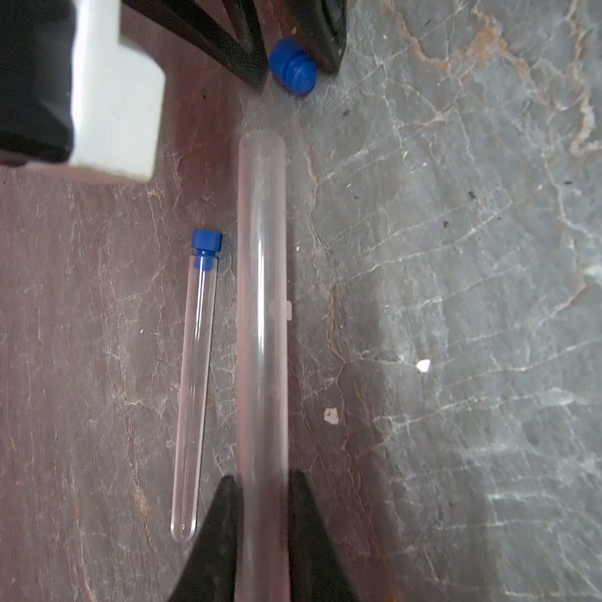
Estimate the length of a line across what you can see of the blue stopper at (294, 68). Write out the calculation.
Physical span ≈ 2.5 cm
Opposite edges: (275, 45), (311, 90)
Apparent span = √((311 - 275)² + (90 - 45)²) = 58 px
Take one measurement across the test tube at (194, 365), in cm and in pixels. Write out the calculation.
Physical span ≈ 16.6 cm
Opposite edges: (179, 541), (206, 230)
Apparent span = √((206 - 179)² + (541 - 230)²) = 312 px
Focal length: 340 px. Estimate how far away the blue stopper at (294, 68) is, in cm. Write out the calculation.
Depth = focal length × physical span / apparent span = 340 × 2.5 / 58 = 14.7 cm
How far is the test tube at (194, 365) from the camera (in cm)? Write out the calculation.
Depth = focal length × physical span / apparent span = 340 × 16.6 / 312 = 18.1 cm
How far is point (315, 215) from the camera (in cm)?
15.4
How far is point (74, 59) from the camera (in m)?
0.065
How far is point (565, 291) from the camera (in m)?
0.100
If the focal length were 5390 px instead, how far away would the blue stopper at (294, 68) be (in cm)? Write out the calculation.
Depth = focal length × physical span / apparent span = 5390 × 2.5 / 58 = 232.3 cm
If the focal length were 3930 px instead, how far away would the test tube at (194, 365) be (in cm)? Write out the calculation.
Depth = focal length × physical span / apparent span = 3930 × 16.6 / 312 = 209.1 cm
